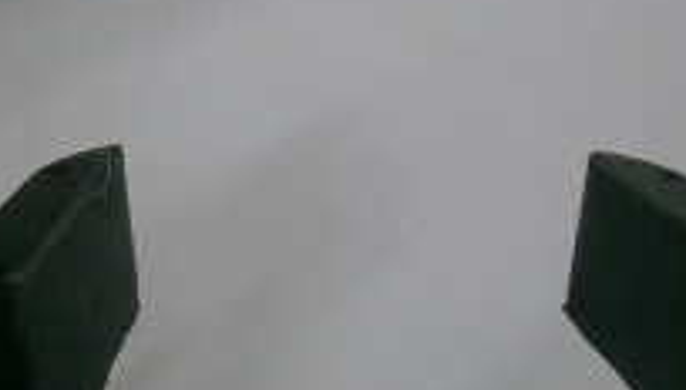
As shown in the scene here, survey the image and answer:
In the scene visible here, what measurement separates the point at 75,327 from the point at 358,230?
3.82 inches

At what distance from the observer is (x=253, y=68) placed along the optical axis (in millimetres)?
184

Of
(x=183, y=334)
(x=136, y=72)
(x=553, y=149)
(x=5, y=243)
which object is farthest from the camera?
(x=553, y=149)

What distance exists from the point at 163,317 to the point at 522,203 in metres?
0.098

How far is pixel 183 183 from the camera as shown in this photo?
0.541 ft

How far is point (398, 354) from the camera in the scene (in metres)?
0.164

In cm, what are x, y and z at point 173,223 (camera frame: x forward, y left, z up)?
(16.0, 3.8, -0.6)

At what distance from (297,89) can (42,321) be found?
120mm

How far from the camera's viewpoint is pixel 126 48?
175mm

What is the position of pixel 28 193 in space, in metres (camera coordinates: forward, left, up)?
(0.090, 0.040, 0.000)

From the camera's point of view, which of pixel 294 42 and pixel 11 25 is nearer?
pixel 11 25

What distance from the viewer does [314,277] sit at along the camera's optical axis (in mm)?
166

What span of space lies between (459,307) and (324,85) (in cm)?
6.5

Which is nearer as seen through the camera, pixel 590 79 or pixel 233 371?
pixel 233 371

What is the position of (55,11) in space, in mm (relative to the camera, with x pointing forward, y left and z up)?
(173, 69, 44)

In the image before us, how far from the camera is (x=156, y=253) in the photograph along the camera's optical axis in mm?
156

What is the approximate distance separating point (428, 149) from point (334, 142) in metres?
0.026

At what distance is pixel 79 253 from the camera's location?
3.42 inches

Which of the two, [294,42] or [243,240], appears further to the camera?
[294,42]

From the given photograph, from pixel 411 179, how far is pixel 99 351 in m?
0.108

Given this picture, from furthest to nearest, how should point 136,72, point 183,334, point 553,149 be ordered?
point 553,149 > point 136,72 > point 183,334

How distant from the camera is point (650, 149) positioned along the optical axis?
21.7 centimetres

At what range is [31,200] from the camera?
0.088 meters
